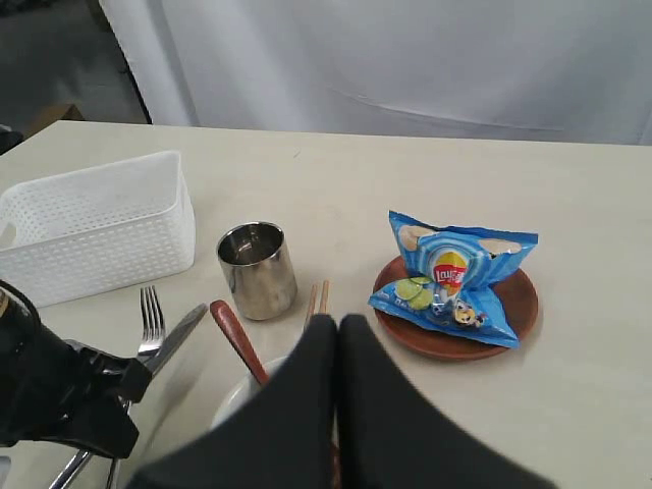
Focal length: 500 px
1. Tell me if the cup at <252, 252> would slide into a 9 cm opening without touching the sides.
yep
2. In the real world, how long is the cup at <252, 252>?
Maybe 9.7 cm.
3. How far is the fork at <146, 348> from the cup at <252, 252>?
My estimate is 13.8 cm.
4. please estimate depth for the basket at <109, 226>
The basket at <109, 226> sits about 53.3 cm away.
